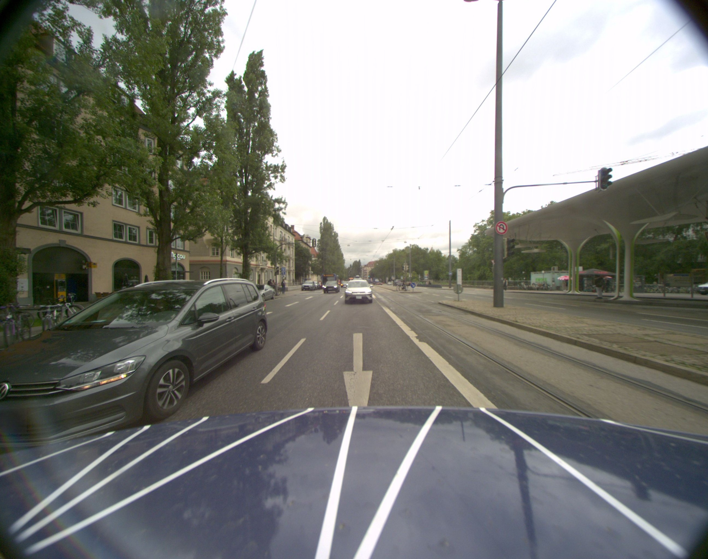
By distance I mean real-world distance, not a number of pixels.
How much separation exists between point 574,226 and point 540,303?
14.0 m

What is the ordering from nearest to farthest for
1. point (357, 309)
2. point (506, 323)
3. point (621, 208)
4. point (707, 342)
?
point (707, 342) → point (506, 323) → point (357, 309) → point (621, 208)

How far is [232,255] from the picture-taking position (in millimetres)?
41225

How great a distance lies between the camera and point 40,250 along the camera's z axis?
16.1 m

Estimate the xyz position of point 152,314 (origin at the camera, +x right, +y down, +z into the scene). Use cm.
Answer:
(-346, 55, 424)

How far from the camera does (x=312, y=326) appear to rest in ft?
29.5

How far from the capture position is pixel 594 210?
16.3 metres

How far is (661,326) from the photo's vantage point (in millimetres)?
8231

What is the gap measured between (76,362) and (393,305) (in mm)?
13855

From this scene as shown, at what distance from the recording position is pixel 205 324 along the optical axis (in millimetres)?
4170

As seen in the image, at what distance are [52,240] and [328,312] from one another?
65.2 ft

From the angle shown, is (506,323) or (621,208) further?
(621,208)

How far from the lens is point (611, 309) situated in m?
14.2

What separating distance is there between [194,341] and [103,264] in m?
24.6

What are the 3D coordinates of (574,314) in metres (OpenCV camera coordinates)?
(9.72, 1.41, 11.06)

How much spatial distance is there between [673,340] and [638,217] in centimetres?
1589

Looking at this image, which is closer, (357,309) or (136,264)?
(357,309)

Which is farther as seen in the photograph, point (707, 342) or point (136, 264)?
point (136, 264)

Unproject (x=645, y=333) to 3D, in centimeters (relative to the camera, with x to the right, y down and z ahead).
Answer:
(742, 132, 636)

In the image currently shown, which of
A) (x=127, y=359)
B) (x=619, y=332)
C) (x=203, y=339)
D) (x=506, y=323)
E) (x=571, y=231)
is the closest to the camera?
(x=127, y=359)

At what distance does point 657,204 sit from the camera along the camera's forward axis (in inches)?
588

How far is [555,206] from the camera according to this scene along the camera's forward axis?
649 inches

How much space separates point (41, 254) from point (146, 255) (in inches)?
310
